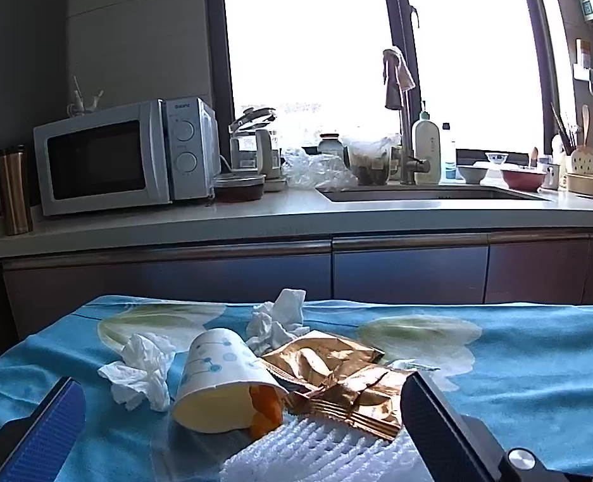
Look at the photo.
**Question:** Along the viewing direction, how far away is the surface at (352, 54)? Round it.
**Answer:** The distance between the lens and the surface at (352, 54) is 50 inches.

**Question:** How much distance separates the camera from the surface at (266, 237)? Round it.
**Answer:** From where the picture was taken, the surface at (266, 237) is about 28 inches away.

**Question:** How far are the surface at (542, 137) and the surface at (266, 237) from each other? Round it.
**Answer:** The distance from the surface at (542, 137) to the surface at (266, 237) is 56 inches.

**Question:** Where along the depth axis is the surface at (244, 17), counting from the camera? Round it.
**Answer:** From the lens, the surface at (244, 17) is about 48 inches away.

